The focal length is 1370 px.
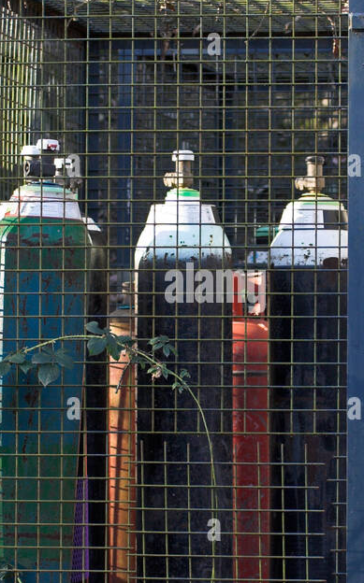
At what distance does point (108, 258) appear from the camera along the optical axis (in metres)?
5.16

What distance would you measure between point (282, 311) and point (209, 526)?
2.75 ft

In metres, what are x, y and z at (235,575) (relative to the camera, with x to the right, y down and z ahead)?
(0.19, 1.01, 4.82)

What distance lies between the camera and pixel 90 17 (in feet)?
16.8

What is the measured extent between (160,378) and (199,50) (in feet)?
4.13

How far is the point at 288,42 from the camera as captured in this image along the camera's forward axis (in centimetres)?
616

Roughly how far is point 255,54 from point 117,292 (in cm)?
183

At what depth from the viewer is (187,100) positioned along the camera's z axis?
264 inches

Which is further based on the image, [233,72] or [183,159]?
[233,72]

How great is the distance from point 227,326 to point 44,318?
0.67 metres

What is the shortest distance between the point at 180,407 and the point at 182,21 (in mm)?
1973

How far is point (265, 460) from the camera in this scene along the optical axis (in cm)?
499

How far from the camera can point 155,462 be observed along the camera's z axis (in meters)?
4.85

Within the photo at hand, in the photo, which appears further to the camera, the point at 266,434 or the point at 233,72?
the point at 233,72

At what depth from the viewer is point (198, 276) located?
4945 millimetres

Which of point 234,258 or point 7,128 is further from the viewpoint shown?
point 234,258

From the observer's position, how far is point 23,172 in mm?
5188

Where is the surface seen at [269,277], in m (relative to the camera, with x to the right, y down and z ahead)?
(0.32, -0.05, 5.04)

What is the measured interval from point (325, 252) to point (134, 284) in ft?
2.36

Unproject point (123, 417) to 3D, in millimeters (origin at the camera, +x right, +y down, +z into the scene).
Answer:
(-218, 465, 5058)

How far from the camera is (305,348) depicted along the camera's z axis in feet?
16.6
